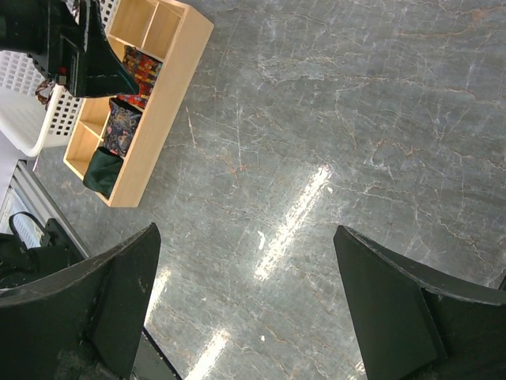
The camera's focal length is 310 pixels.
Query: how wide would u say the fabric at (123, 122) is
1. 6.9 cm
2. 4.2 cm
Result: 2.
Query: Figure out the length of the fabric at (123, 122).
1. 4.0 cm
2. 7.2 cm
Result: 2.
